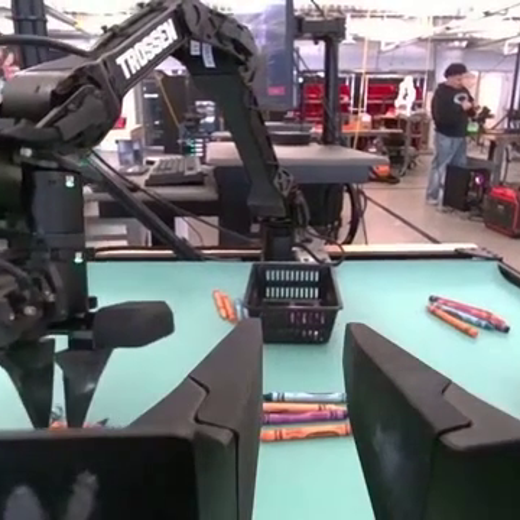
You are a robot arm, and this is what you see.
Q: In the direction the fingers point, how far is the purple crayon seen at <325, 416> ahead of the jaws? Answer in a sentence.
A: The gripper's remaining advance to be level with the purple crayon seen at <325, 416> is 243 millimeters.
Q: In the direction the fingers point, how far is the black bin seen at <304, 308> ahead of the jaws? Answer in a sentence.
A: The gripper's remaining advance to be level with the black bin is 374 millimeters.
Q: Is the purple crayon seen at <325, 416> left or right of the gripper, and by how much? Answer in a sentence.
A: The lateral move that lines the hand up with the purple crayon seen at <325, 416> is 43 millimeters right.
Q: In the wrist camera's image, what's the vertical gap between the purple crayon seen at <325, 416> and the gripper's pointing direction? Answer in a sentence.
A: On the wrist cam picture, the purple crayon seen at <325, 416> is away from where the fingers aim, vertically, by 215 millimeters down.
